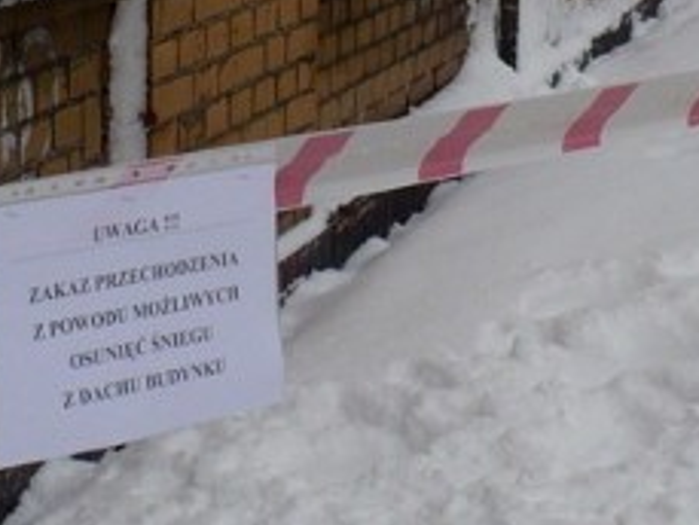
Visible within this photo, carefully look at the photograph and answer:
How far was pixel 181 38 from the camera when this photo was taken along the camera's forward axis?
4742 millimetres

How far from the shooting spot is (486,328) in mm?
4717

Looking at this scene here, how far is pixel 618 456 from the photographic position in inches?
161

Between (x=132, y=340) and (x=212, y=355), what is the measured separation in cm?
14

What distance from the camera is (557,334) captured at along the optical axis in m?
4.67

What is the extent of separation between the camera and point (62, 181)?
2.96m

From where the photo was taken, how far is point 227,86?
5009mm

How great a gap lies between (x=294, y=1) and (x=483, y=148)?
5.71ft

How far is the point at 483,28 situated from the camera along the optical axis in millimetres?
7327

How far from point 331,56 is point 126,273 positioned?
2.88 meters

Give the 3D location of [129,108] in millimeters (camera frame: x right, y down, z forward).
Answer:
(-458, -322, 4577)

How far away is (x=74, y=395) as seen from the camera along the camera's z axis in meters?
3.04

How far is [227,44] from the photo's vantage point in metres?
4.98

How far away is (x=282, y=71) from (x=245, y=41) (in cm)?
27

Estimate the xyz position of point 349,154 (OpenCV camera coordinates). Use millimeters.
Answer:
(0, -172, 3478)

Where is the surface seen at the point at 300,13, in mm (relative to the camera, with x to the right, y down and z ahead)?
(-121, -614, 5397)
